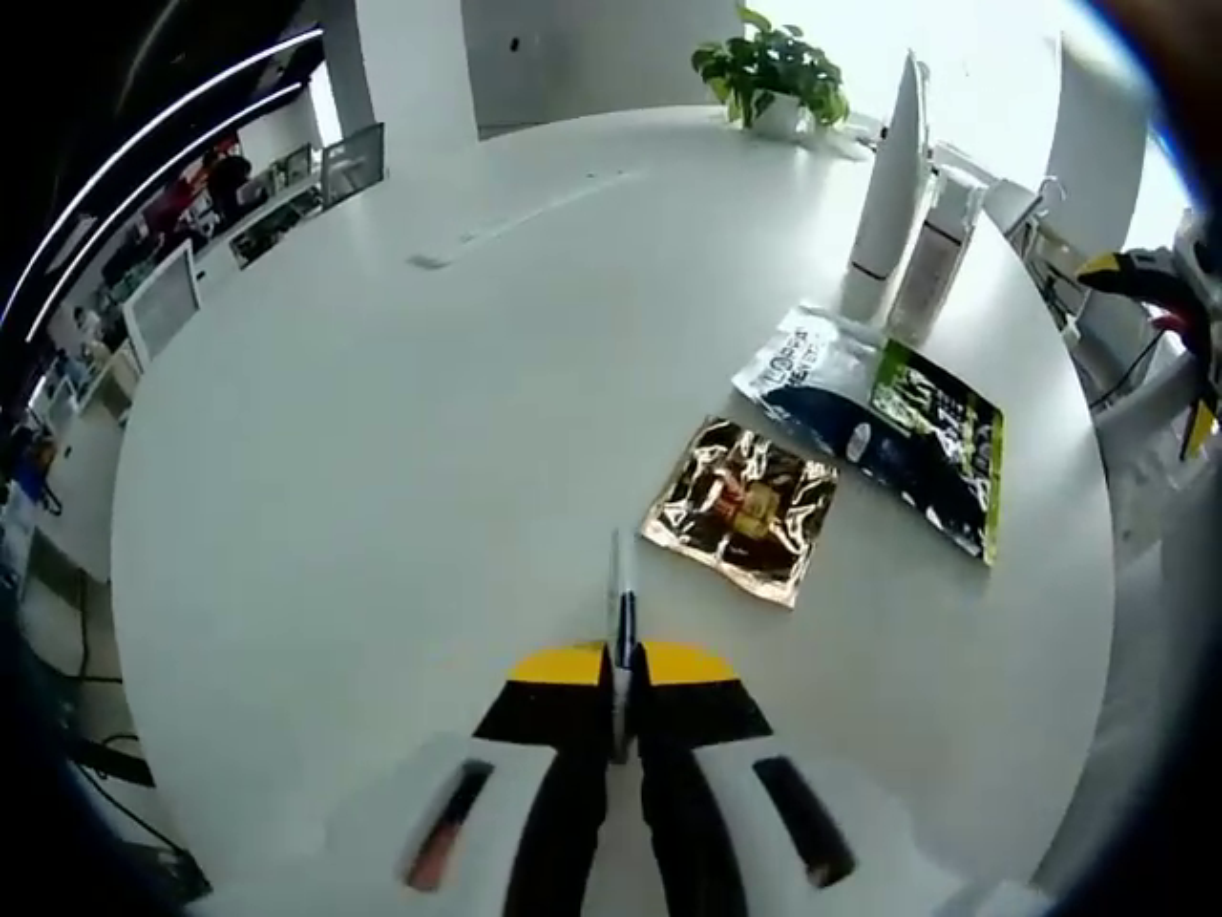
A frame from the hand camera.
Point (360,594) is 0 cm above the table.
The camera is 13 cm above the table.
